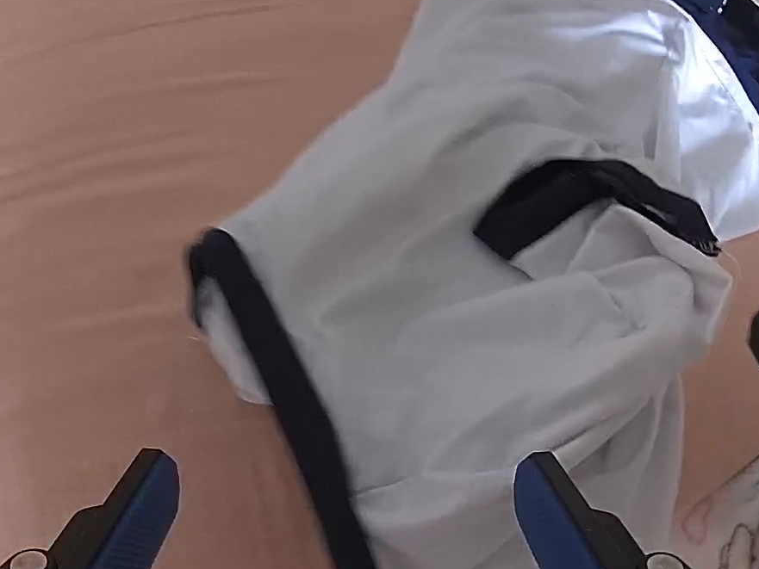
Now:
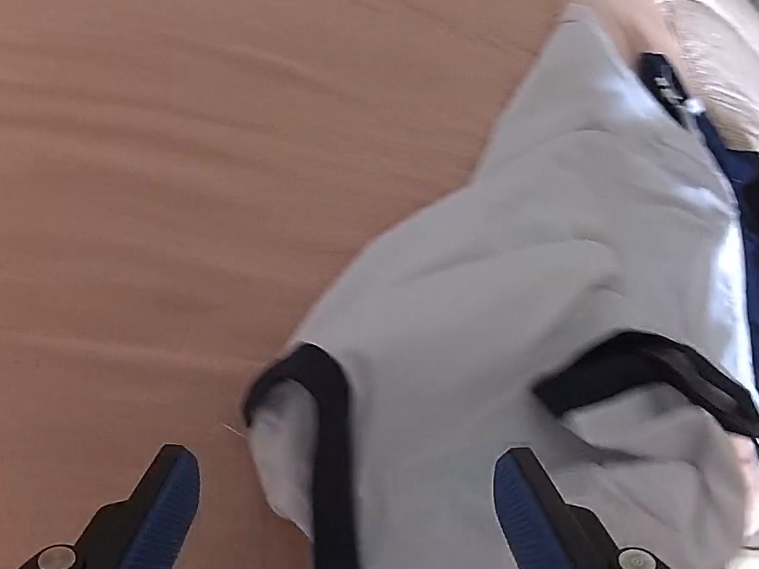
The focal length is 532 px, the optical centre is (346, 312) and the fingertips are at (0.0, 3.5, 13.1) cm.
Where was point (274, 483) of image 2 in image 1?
[229, 362]
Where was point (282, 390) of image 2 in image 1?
[206, 289]
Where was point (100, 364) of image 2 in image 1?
[101, 328]
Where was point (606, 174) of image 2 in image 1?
[521, 43]
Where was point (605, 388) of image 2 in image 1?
[549, 219]
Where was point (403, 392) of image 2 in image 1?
[330, 263]
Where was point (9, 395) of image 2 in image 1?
[41, 370]
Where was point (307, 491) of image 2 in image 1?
[255, 369]
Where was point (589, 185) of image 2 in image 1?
[501, 57]
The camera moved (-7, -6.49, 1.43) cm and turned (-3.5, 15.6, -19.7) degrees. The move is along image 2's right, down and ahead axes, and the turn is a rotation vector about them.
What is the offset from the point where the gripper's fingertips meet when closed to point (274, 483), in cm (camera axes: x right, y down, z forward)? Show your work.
Match in image 1: (229, 362)
Lens distortion: small
With the camera's turn undone = (229, 362) rotated by (3.5, -15.6, 19.7) degrees = (61, 260)
Shift in y = 260 − 483 = -223 px
Pixels from centre = 260 − 312 = -52 px
Depth = (focal length × move down − pixels from centre × move ahead) / shift = (532 × (-6.49) − (-52) × 1.43) / (-223) = (-3452.68 − (-74.36)) / (-223) = -3378.32 / (-223) = 15.1 cm
Right of the camera ≈ -2.1 cm
Down from the camera ≈ 5.1 cm
Offset = (right, down, depth) − fingertips = (-2.1, 5.1, 15.1) − (0.0, 3.5, 13.1) = (-2.1, 1.6, 2.0) cm
Between the fingers? no
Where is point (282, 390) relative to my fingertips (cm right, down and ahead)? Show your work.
Match in image 1: (206, 289)
Lens distortion: small
With the camera's turn undone = (206, 289) rotated by (3.5, -15.6, 19.7) degrees = (61, 174)
Shift in x = 61 − 282 = -221 px
Pixels from centre = 61 − 346 = -285 px
Depth = (focal length × move right − pixels from centre × move ahead) / shift = (532 × (-7) − (-285) × 1.43) / (-221) = (-3724 − (-407.55)) / (-221) = -3316.45 / (-221) = 15.0 cm
Right of the camera = (x − centre x) × depth / focal length = (282 − 346) × 15.0 / 532 = -1.8 cm
Down from the camera = (y − centre y) × depth / focal length = (390 − 312) × 15.0 / 532 = 2.2 cm
Offset = (right, down, depth) − fingertips = (-1.8, 2.2, 15.0) − (0.0, 3.5, 13.1) = (-1.8, -1.3, 1.9) cm
Between the fingers? no
